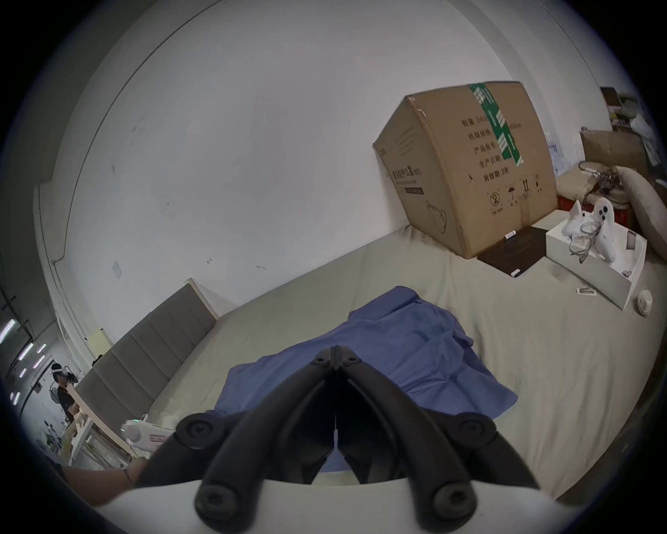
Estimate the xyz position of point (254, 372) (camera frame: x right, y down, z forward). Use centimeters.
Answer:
(-24.2, 32.1, 51.6)

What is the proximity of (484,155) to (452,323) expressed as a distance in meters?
0.47

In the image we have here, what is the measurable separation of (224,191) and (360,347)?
115.0 centimetres

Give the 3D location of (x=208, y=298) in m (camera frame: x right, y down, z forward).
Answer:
(-0.962, 0.239, 1.308)

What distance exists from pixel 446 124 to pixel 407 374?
0.59 meters

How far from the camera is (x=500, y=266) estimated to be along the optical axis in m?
0.39

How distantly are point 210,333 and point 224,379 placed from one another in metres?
0.71

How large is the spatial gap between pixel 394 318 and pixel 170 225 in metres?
1.57

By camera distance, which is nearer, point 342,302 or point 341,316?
point 341,316

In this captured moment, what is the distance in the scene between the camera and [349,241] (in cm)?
112.7

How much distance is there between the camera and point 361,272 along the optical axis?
2.623ft

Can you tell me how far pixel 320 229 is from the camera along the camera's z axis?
1109 millimetres

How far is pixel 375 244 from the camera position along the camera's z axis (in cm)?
104.6

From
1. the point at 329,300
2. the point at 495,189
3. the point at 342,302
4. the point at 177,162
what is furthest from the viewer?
the point at 177,162

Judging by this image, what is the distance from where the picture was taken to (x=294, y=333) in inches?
24.66

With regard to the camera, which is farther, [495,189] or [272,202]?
[272,202]

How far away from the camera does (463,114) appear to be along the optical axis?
13.80 inches

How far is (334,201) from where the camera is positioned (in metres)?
1.05

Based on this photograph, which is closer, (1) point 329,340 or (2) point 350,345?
(2) point 350,345

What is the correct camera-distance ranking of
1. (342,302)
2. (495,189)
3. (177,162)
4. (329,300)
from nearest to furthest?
1. (495,189)
2. (342,302)
3. (329,300)
4. (177,162)

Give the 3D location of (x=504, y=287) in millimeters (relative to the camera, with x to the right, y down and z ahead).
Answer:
(387, 45, 334)

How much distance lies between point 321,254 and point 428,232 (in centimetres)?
61.5

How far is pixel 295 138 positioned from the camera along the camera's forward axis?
927mm
